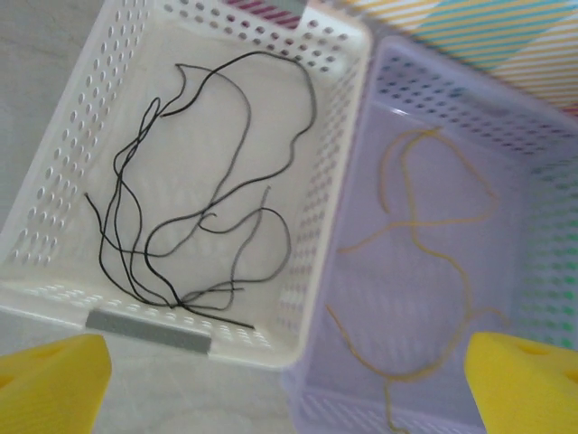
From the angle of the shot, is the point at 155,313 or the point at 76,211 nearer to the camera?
the point at 155,313

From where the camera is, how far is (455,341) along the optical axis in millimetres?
368

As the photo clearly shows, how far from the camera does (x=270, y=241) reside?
338 millimetres

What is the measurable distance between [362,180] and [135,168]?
0.736ft

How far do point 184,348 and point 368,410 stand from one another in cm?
19.0

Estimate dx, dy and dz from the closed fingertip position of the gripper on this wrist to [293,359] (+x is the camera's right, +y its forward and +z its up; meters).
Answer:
(0.006, 0.151, -0.062)

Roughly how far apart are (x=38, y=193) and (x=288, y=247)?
20.5cm

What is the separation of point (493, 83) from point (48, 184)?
1.296ft

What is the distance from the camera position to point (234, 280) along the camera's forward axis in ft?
1.058

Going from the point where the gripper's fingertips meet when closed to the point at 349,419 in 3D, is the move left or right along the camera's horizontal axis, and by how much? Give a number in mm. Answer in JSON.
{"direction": "right", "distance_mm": 50}

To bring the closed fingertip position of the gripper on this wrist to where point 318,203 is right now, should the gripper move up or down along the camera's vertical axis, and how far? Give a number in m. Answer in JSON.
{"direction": "up", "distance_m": 0.047}

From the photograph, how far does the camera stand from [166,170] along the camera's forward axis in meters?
0.327

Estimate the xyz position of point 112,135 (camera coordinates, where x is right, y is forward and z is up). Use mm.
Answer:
(-155, 320, 75)

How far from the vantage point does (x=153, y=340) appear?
0.744 feet

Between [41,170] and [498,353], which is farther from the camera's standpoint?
[41,170]

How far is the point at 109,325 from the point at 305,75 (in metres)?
0.299

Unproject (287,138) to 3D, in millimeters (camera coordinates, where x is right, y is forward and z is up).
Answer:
(4, 362, 81)

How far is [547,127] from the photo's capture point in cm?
36.5

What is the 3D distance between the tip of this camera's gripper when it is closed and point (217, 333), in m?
0.183

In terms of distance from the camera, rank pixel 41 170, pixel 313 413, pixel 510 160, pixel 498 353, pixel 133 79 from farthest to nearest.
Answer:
pixel 510 160 → pixel 133 79 → pixel 313 413 → pixel 41 170 → pixel 498 353

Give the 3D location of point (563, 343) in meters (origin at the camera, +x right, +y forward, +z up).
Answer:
(0.254, 0.319, -0.113)

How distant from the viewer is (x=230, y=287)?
0.322m

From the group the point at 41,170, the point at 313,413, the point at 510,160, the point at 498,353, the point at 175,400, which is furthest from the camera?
the point at 510,160

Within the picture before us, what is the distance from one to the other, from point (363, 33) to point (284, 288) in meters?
0.239

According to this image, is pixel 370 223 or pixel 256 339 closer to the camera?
pixel 256 339

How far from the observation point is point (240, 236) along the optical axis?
333mm

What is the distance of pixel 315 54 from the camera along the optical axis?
0.354 meters
